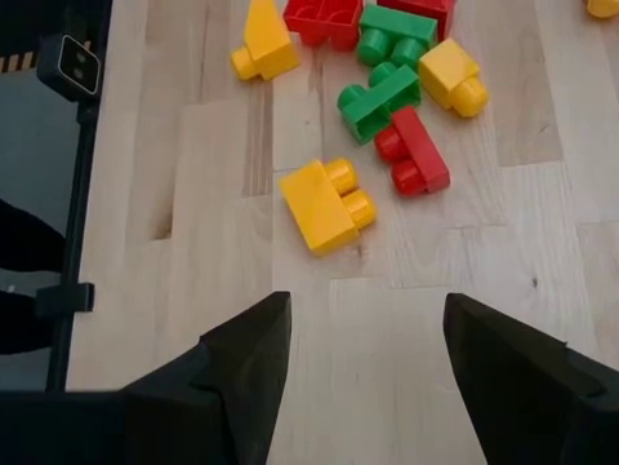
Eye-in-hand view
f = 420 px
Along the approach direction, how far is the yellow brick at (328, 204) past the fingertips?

Estimated 0.207m.

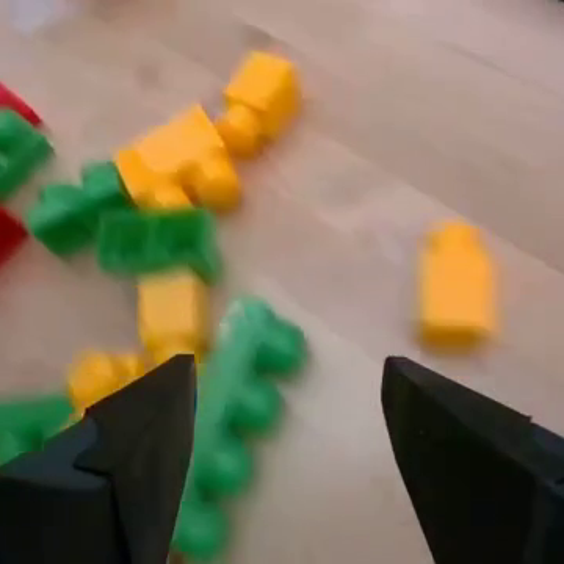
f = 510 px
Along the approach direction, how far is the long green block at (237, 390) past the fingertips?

Estimated 0.112m.

